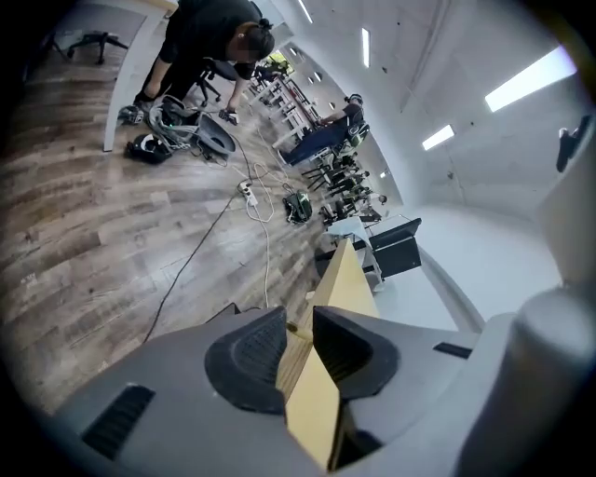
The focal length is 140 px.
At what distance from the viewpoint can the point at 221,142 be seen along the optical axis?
42.39 inches

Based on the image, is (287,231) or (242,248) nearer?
(242,248)

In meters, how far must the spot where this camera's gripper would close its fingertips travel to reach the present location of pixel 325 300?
0.089

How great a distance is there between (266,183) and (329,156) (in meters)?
1.851

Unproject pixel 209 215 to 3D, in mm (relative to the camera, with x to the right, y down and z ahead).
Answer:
(-585, -135, 823)

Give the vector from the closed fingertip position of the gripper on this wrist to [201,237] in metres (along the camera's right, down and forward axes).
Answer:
(-0.582, -0.049, 0.626)

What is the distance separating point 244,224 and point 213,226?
26.7cm

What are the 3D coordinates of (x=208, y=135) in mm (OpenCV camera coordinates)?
(-810, -902, 969)

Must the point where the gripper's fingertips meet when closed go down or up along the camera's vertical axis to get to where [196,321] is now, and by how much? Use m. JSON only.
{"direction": "down", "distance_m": 0.367}

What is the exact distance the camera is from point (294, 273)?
4.585 feet

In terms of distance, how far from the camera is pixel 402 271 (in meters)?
1.339

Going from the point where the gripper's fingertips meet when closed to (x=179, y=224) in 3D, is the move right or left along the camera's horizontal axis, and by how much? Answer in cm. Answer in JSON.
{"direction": "left", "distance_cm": 67.0}

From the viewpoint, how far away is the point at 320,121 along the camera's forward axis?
187.5 centimetres

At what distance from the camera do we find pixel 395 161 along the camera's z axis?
11.222ft

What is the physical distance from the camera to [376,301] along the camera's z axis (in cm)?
151.2

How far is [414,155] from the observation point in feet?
10.149

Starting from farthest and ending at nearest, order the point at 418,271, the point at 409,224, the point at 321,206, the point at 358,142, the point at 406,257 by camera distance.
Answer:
the point at 321,206 > the point at 358,142 > the point at 418,271 > the point at 406,257 > the point at 409,224

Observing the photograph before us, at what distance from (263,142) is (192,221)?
180.1cm

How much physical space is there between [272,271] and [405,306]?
1446 millimetres

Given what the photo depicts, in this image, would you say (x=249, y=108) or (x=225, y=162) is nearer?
(x=225, y=162)

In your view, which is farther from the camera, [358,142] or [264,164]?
[358,142]

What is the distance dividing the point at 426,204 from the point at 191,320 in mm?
5126

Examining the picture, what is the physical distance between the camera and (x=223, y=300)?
71.4 cm

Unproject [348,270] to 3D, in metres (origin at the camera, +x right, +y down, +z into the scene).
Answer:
(0.125, 0.086, 0.338)

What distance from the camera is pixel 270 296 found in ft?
3.340

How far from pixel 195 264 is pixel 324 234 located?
2.307 m

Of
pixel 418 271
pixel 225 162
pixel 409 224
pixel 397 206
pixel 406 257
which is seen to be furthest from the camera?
pixel 397 206
